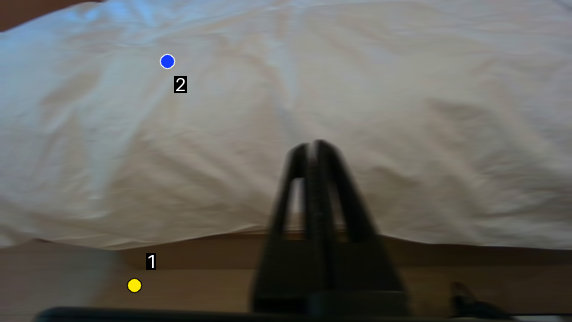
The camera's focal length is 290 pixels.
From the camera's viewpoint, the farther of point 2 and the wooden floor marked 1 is the wooden floor marked 1.
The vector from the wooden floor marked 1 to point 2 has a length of 69 centimetres.
